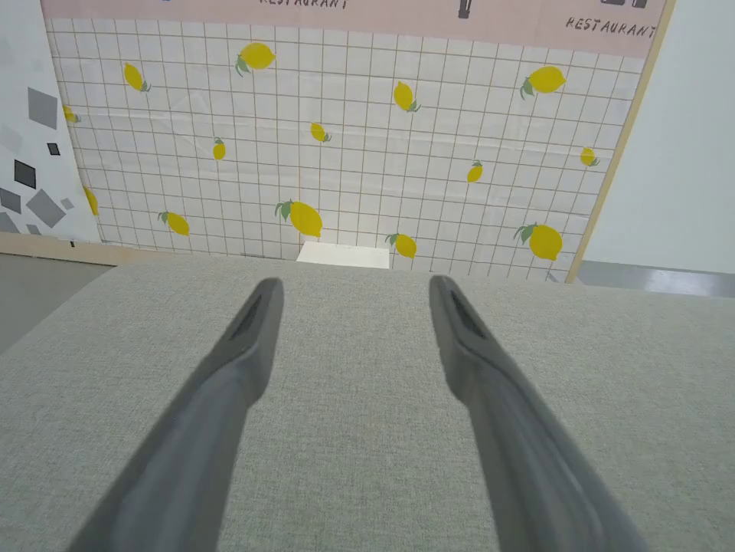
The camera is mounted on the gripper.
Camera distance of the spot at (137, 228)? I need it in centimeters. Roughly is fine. 95 cm
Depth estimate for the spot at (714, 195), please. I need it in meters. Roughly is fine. 1.06 m
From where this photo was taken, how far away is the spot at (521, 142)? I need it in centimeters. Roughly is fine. 82 cm
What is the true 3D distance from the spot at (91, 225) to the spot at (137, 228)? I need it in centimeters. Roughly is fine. 13 cm
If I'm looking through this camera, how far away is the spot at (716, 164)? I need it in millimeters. 1019 mm
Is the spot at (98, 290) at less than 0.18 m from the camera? no
